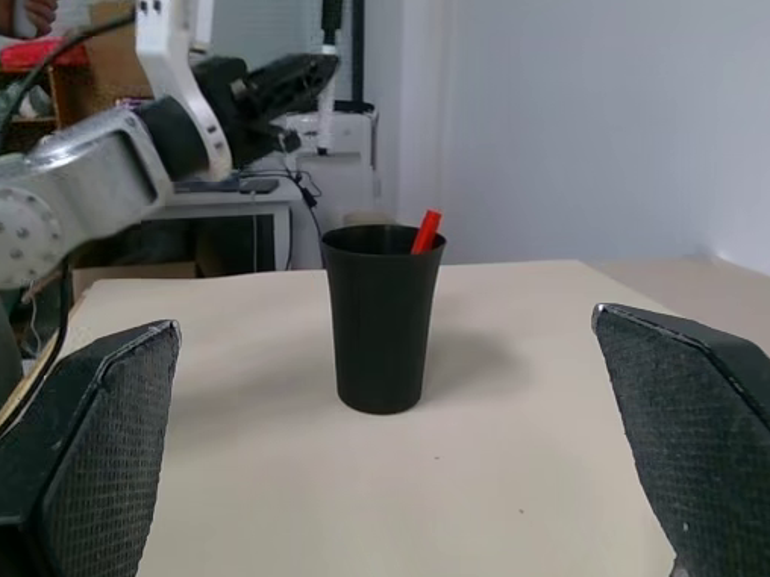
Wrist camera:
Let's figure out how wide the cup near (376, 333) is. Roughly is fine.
6 cm
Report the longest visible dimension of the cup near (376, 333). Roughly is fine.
13 cm
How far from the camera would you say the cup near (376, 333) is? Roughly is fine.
37 cm
